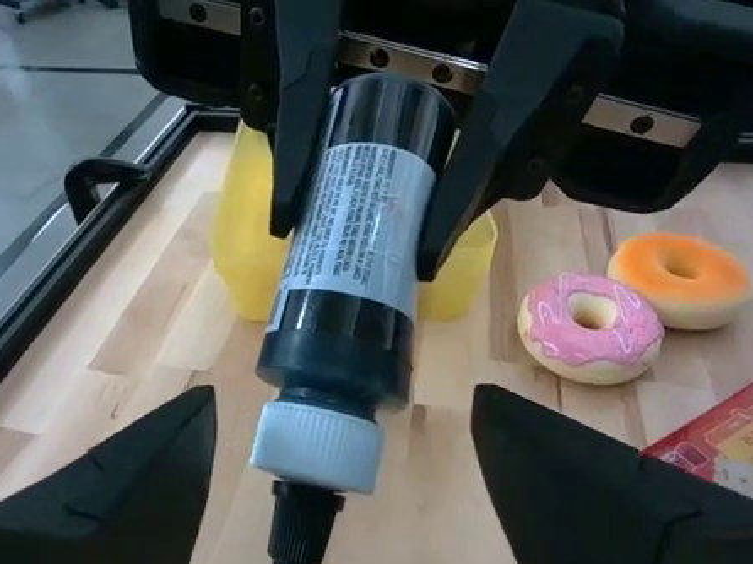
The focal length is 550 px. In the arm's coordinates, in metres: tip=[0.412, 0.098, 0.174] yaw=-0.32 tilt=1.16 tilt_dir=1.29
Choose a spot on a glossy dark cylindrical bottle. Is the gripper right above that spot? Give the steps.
Glossy dark cylindrical bottle: at (348, 254)
Where the gripper would land: (349, 404)
Offset right in the image: about 0.001 m
Offset up in the image: about 0.025 m
Image right, in the arm's axes = (cos(yaw), sin(yaw)) = (cos(-0.32), sin(-0.32)) = (0.949, -0.315)
Image up, in the arm's axes = (-sin(yaw), cos(yaw)) = (0.315, 0.949)
Move = offset right * image right + offset up * image up = 0.001 * (0.949, -0.315) + 0.025 * (0.315, 0.949) = (0.009, 0.023) m
Target = tip + move = (0.412, 0.098) + (0.009, 0.023) = (0.421, 0.121) m
Length of the move = sqrt(0.009^2 + 0.023^2) = 0.025 m
Lined up (within 0.02 m)? 0.025 >= 0.02, so no
